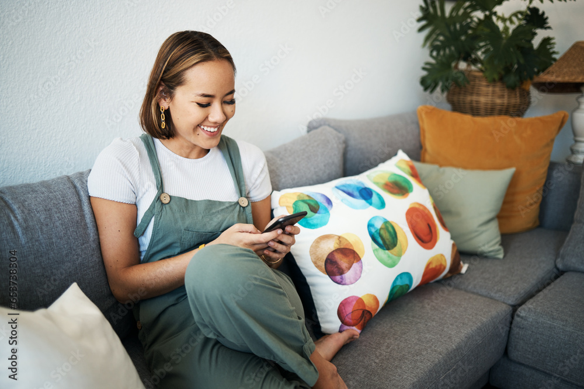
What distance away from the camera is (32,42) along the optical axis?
110cm

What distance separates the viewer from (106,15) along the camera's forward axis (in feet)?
4.02

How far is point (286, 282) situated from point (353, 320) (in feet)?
0.75

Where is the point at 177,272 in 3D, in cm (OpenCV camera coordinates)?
(-28, 19, 101)

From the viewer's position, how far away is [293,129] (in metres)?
1.85

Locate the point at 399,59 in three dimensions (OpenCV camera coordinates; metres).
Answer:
(0.59, -0.75, 2.32)

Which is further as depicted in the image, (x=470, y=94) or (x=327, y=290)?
(x=470, y=94)

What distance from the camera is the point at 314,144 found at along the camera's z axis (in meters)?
1.58

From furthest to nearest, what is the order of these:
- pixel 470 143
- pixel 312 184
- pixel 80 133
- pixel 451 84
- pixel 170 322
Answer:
pixel 451 84 > pixel 470 143 > pixel 312 184 > pixel 80 133 > pixel 170 322

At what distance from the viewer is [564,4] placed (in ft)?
8.13

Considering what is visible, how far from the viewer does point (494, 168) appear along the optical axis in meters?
1.79

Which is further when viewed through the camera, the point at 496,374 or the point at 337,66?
the point at 337,66

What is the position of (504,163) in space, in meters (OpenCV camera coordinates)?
(0.91, -0.13, 1.79)

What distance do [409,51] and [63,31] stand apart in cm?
182

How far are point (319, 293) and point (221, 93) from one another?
24.0 inches

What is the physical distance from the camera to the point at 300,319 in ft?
3.04

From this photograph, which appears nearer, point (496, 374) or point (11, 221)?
point (11, 221)

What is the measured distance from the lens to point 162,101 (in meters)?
1.11

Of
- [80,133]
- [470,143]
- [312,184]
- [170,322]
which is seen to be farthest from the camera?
[470,143]

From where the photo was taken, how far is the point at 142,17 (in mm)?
1305

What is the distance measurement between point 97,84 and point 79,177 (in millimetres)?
344

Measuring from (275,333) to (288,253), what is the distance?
40 cm

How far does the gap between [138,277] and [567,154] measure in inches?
107
